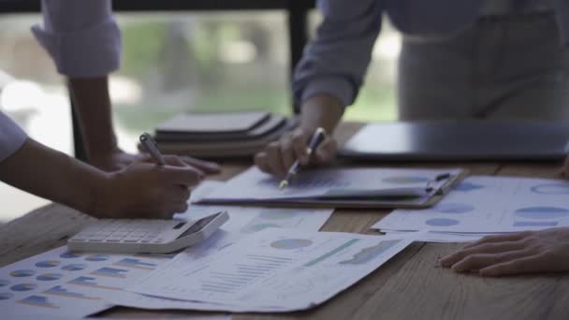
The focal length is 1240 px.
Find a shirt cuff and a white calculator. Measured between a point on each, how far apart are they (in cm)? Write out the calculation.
Shirt cuff: pixel (83, 50), depth ≈ 160.4 cm
White calculator: pixel (144, 234), depth ≈ 128.5 cm
Offset across the image ≈ 24.8 cm
Depth offset = 160.4 − 128.5 = 31.9 cm
Straight-line distance = √(offset across the image² + depth offset²) = √(24.8² + 31.9²) = 40.4 cm
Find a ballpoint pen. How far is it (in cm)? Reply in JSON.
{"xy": [309, 152], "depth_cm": 156.2}
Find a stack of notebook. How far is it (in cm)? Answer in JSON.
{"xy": [220, 134], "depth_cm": 171.3}
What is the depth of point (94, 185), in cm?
135.4
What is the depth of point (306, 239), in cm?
127.3
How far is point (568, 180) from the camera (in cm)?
147.6
